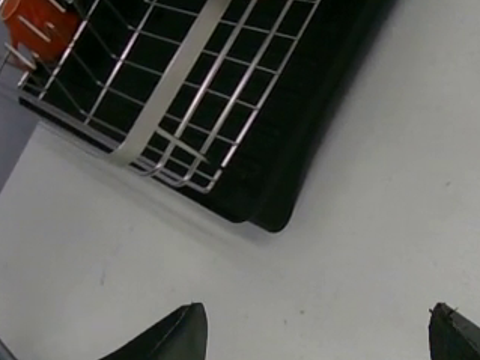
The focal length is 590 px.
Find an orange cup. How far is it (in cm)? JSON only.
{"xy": [30, 23], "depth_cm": 57.8}
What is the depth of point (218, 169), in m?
0.420
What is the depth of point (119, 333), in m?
0.513
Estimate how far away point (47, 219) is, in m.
0.633
